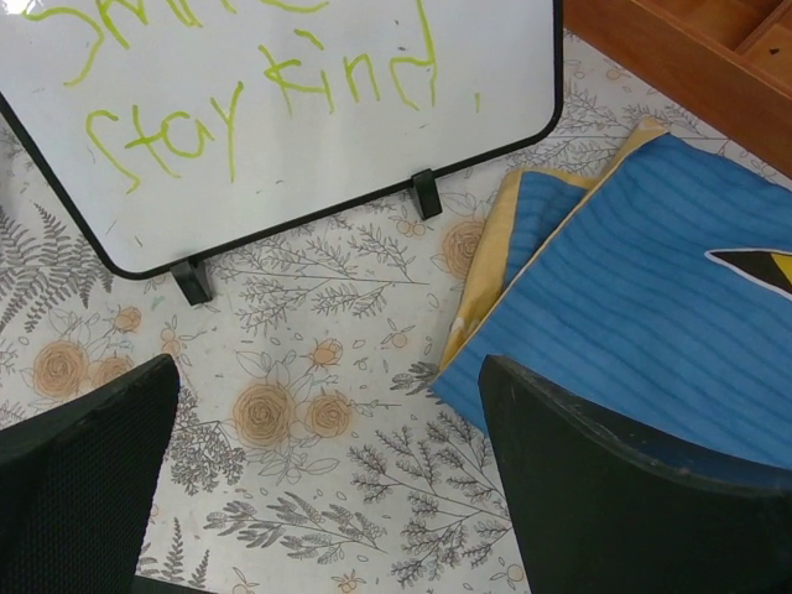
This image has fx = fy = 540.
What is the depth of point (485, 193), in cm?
35.7
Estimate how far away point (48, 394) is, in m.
0.359
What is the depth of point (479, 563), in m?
0.303
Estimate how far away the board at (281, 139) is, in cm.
31.1
